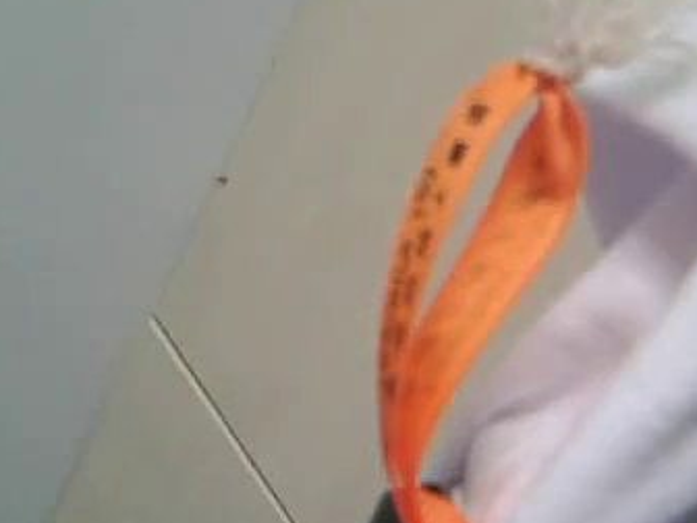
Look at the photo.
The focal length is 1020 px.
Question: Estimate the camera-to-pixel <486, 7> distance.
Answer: Approximately 55.8cm.

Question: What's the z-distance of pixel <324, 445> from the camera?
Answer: Approximately 63.2cm.

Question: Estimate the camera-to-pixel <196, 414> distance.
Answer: Approximately 72.9cm.

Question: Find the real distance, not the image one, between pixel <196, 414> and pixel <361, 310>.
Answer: Approximately 17.9cm.

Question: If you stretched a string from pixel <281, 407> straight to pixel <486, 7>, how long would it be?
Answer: Approximately 28.2cm.

